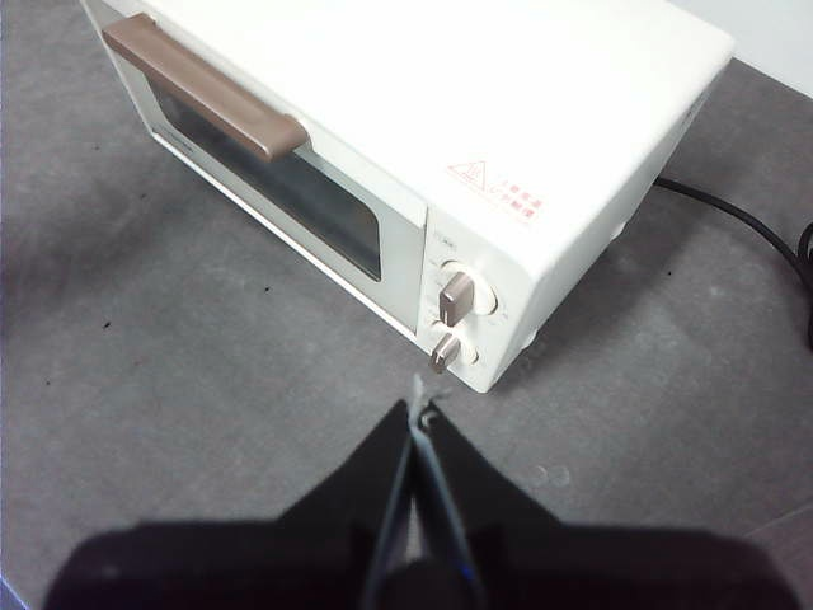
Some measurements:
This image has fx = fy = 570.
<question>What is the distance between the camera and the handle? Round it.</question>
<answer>Roughly 0.29 meters.</answer>
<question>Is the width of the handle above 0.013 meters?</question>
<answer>Yep.</answer>
